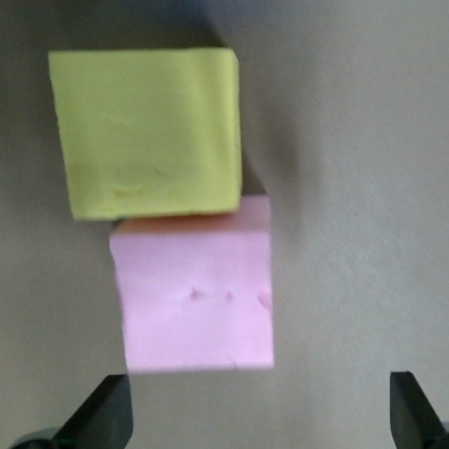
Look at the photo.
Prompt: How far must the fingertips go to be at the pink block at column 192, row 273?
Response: about 1.9 in

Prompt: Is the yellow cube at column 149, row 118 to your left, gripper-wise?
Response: yep

